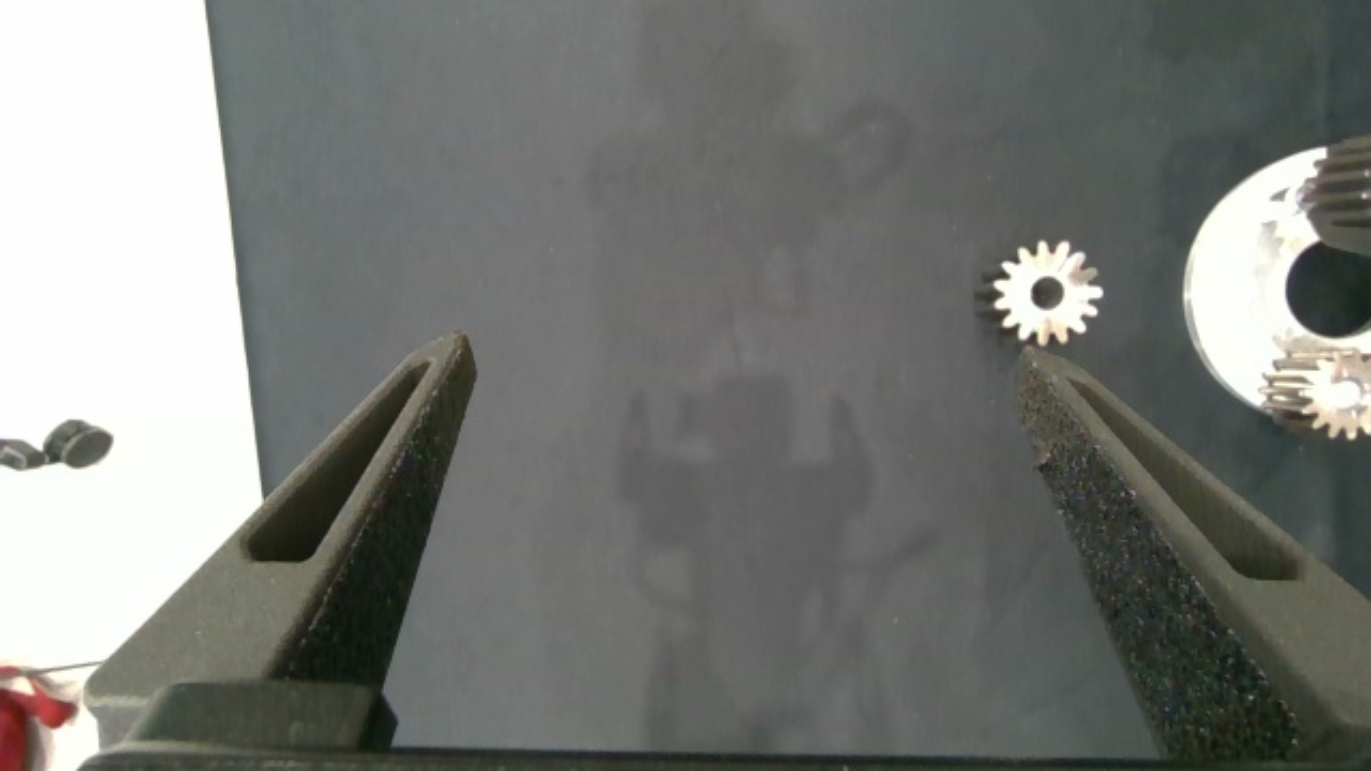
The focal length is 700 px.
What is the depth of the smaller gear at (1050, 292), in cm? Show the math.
Actual span ≈ 4.6 cm
Endpoints: (998, 310), (1091, 279)
Span in pixels = √((1091 - 998)² + (310 - 279)²) = 98 px
Depth = focal length · actual span / span in pixels = 700 · 4.6 / 98 = 32.9 cm
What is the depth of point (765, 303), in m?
0.38
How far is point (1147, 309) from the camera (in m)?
0.36
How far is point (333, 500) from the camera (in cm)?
9.0
